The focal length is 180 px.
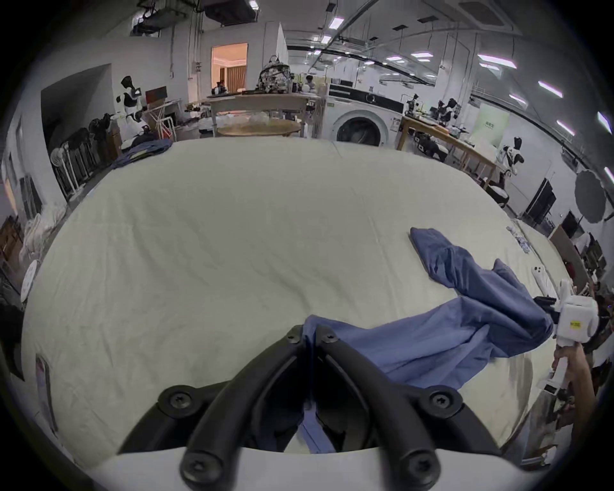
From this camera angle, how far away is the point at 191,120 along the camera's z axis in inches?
134.45

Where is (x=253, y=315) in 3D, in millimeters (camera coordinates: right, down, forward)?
(-66, 87, 209)

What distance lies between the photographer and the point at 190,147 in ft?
1.840

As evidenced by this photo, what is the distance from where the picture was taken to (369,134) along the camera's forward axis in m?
1.164

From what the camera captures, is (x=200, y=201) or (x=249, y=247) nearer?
(x=249, y=247)

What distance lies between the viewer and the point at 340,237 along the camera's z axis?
31.4 centimetres

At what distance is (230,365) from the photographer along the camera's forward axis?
6.49 inches

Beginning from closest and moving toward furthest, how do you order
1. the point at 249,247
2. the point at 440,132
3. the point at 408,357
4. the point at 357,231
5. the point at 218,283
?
the point at 408,357 < the point at 218,283 < the point at 249,247 < the point at 357,231 < the point at 440,132

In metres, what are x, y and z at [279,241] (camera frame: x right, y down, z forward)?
(-0.045, -0.007, 0.291)

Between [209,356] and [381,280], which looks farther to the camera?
[381,280]

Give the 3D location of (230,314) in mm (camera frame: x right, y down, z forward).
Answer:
(-95, 85, 205)

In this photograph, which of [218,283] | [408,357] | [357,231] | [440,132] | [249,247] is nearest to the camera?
[408,357]

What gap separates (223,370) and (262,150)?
618mm

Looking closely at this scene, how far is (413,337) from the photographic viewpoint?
16.3 centimetres

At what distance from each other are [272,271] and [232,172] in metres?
0.326

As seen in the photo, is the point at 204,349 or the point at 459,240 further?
the point at 459,240

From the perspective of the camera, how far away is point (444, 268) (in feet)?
0.935

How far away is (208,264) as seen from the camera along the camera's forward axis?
24.5 centimetres

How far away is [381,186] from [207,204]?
1.466 ft

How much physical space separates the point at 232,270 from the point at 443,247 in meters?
0.392

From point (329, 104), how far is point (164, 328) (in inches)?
53.44

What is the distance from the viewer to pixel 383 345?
0.158 m

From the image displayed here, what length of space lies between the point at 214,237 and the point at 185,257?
59 mm
